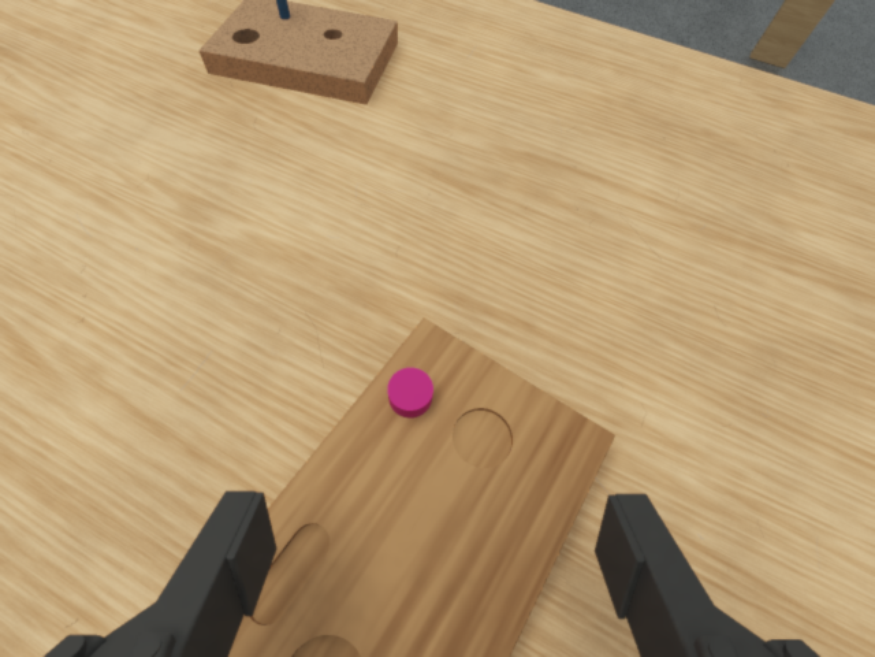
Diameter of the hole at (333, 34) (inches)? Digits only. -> 0.6
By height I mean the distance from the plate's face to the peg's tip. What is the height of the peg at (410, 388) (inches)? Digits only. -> 0.4
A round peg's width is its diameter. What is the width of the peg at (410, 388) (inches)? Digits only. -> 0.8
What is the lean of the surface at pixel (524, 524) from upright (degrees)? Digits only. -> 90
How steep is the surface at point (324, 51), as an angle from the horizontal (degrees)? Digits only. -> 0
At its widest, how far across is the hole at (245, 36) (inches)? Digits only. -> 0.8
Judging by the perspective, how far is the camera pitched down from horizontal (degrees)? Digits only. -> 61
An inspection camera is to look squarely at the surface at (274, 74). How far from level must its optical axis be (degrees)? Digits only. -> 0
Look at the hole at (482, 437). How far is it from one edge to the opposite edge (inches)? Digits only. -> 1.0
